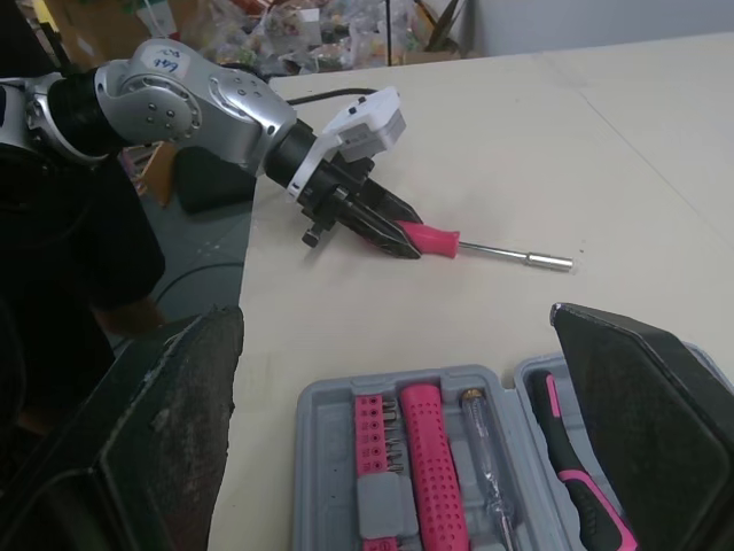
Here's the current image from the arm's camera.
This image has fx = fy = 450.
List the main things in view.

Robot arm, pink-handled driver, open grey tool case, bits, clear-handled screwdriver, pale table, dark gripper jaws, plastic bags

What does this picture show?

It shows a robot arm gripping a pink-handled tool over a pale table, with an open tool case nearby.

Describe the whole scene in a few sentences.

A silver and black robot arm reaches over a pale tabletop, its black gripper closed on the pink handle of a driver with a metal shaft. In front of it lies an open grey tool case holding pink and black tools, and two dark gripper jaws frame the near edges of the view. Clear plastic bags and other clutter are piled in the background.

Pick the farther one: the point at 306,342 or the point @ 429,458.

The point at 306,342.

